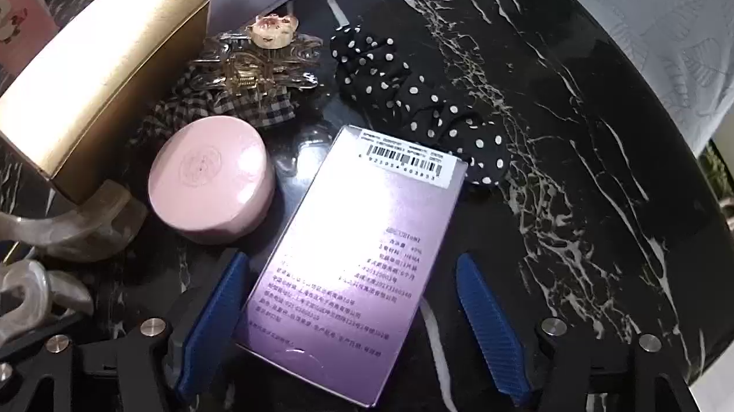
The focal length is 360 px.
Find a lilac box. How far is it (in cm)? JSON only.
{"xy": [333, 302], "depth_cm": 10.4}
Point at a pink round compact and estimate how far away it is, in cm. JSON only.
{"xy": [210, 181], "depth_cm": 12.2}
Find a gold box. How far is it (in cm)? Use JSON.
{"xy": [77, 100], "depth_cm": 9.7}
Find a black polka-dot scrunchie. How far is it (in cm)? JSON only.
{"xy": [417, 110], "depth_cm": 13.4}
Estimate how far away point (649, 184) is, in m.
0.13
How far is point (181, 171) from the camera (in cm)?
12.4
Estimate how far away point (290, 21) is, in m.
0.14
